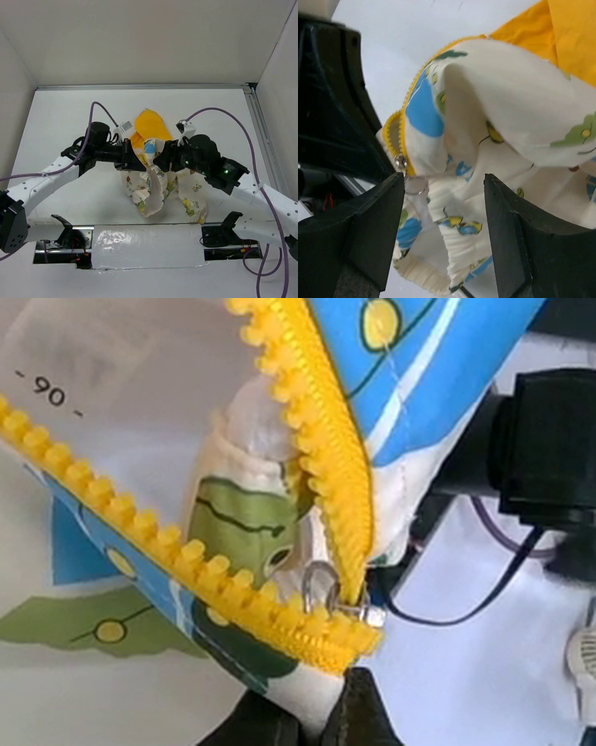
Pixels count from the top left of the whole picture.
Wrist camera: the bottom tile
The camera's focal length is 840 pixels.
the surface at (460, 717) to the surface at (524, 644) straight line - 13.4 cm
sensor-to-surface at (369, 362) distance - 10.6 cm
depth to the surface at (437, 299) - 10.6 cm
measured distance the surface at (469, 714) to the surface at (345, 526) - 60.3 cm
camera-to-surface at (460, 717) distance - 66.1 cm
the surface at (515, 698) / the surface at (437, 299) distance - 70.8 cm
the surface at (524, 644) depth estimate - 76.0 cm
